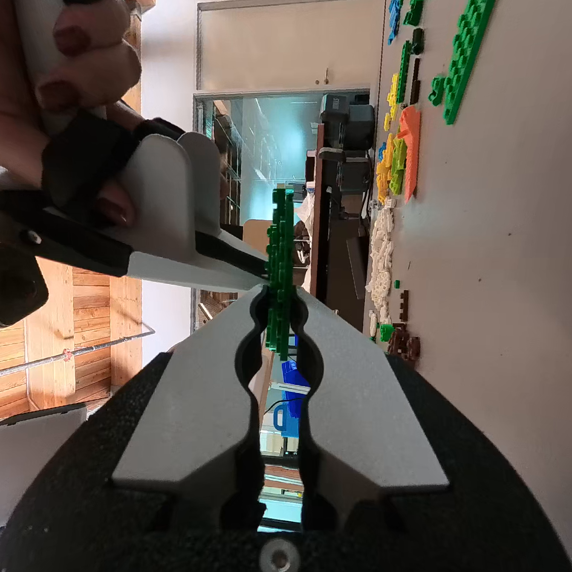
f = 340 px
1. Can you tell how far the surface at 421,391 is from the camera?
0.3 ft
2. Give me the depth of the surface at 122,319.
13.8 ft
3. How far off is the surface at 65,145 from whoever took this picture?
0.4 ft
4. In terms of distance to the camera, which is greater: the surface at 102,393 or the surface at 325,249?
the surface at 102,393
